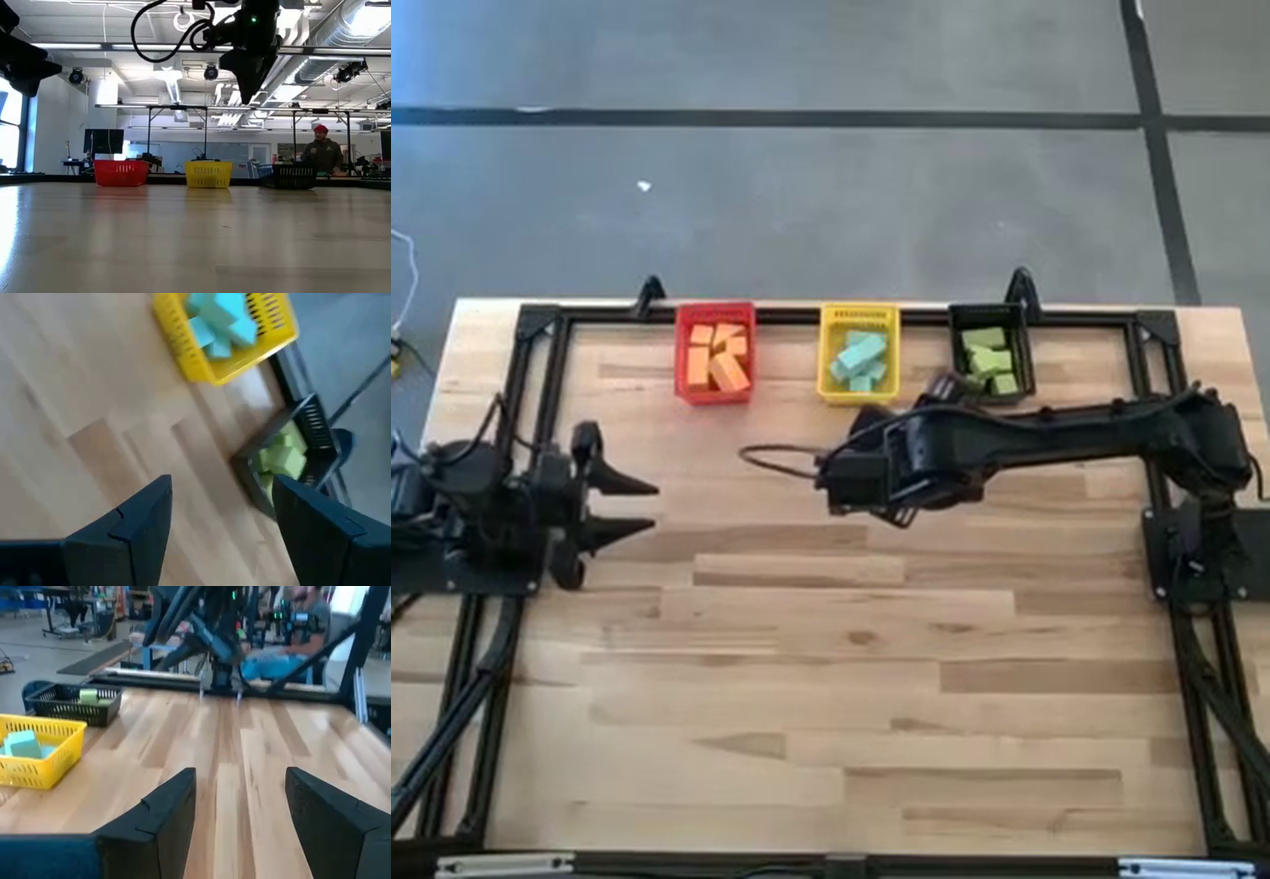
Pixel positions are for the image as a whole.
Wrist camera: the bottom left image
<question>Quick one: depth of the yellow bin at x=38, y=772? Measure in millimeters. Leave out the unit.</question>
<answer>333</answer>
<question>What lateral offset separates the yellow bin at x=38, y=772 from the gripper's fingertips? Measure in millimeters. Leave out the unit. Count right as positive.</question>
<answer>-243</answer>
